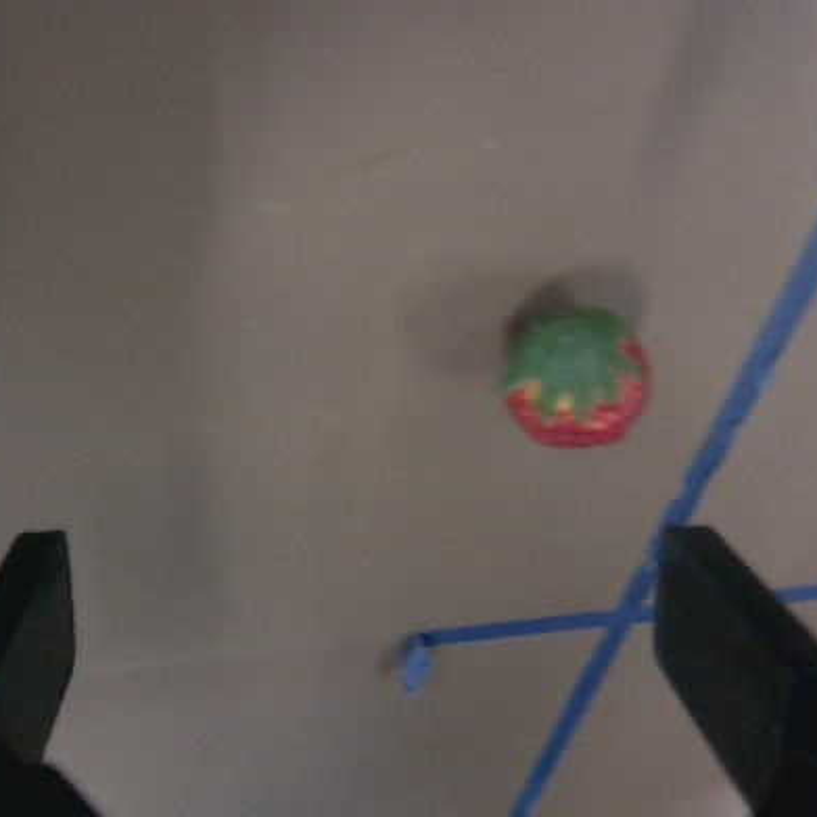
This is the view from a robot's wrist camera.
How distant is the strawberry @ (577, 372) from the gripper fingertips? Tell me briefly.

The distance separating the strawberry @ (577, 372) from the fingertips is 93 mm.

